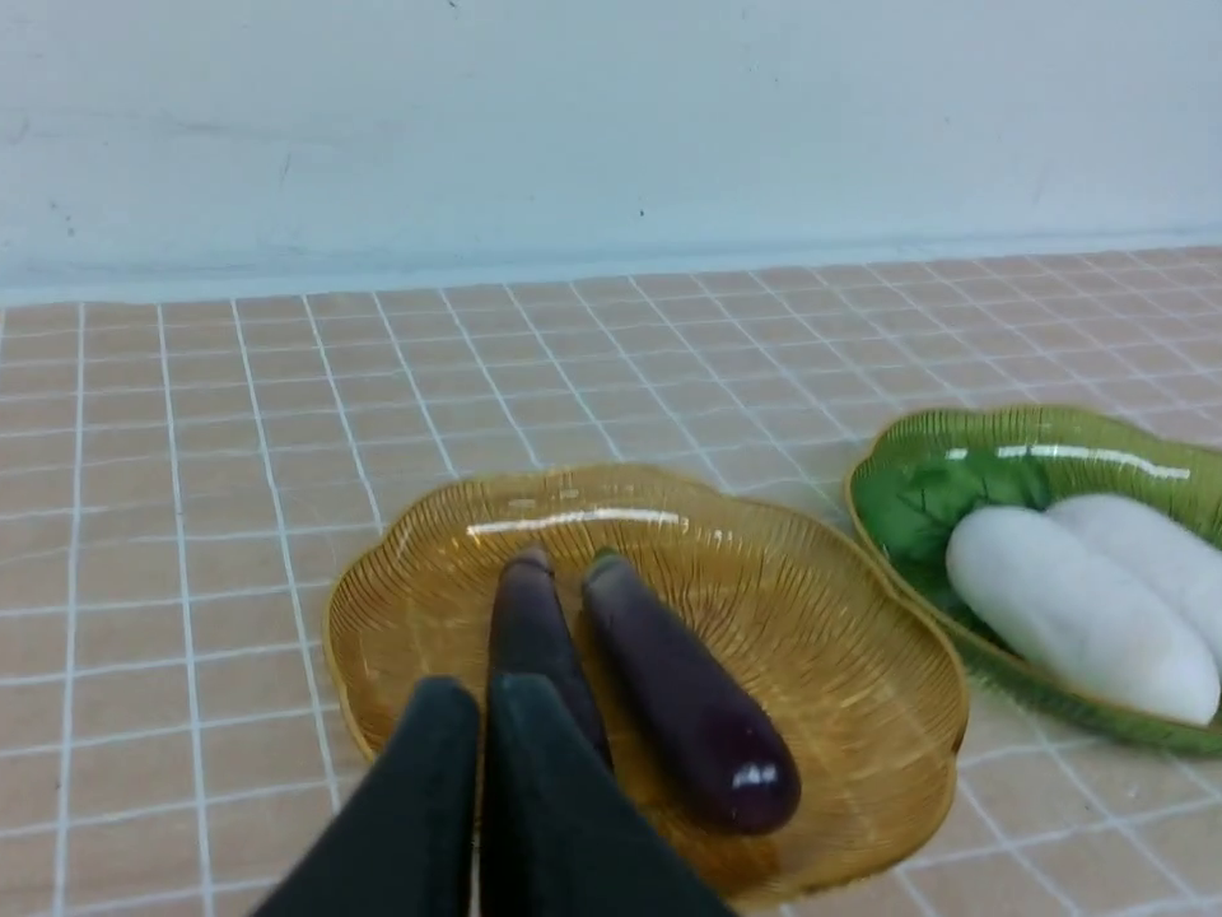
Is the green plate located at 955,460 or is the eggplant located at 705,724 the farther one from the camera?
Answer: The green plate.
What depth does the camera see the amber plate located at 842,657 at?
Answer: 48.5 cm.
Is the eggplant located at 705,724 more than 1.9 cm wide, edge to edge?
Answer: Yes.
